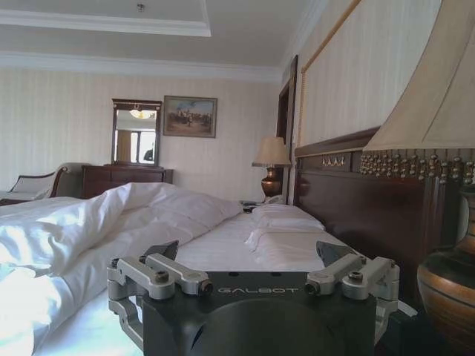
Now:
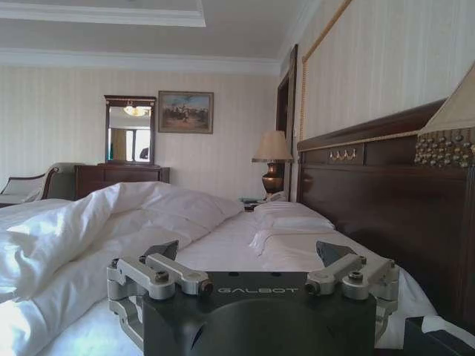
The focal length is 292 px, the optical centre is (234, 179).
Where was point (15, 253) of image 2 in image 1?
[48, 238]
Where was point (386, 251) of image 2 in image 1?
[366, 249]
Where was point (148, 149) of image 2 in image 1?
[152, 151]
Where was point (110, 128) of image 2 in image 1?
[117, 130]
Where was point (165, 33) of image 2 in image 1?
[172, 41]
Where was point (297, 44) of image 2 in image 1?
[297, 55]
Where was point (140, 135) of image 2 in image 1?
[145, 137]
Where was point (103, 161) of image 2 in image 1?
[109, 162]
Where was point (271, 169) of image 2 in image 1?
[270, 173]
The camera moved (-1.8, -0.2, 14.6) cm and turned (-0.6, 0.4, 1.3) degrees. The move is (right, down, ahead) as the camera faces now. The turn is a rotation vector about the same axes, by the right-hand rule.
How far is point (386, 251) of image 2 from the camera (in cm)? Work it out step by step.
In image 1: (366, 249)
Lens distortion: small
Without the rotation = (366, 249) rotated by (0.6, -0.4, -1.3) degrees = (365, 243)
Shift in x = 365 - 386 = -21 px
Pixels from centre = 365 - 234 = 131 px
Depth = (focal length × move right - pixels from centre × move ahead) / shift = (292 × (-1.8) - 131 × 14.6) / (-21) = (-525.6 - 1912.6) / (-21) = -2438.2 / (-21) = 116.1 cm
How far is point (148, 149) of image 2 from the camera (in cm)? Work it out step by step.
In image 1: (152, 151)
Lens distortion: small
Without the rotation = (152, 151) rotated by (0.6, -0.4, -1.3) degrees = (149, 150)
Shift in x = 149 - 148 = 1 px, too small to triangulate
Estimated depth ≈ 425.0 cm
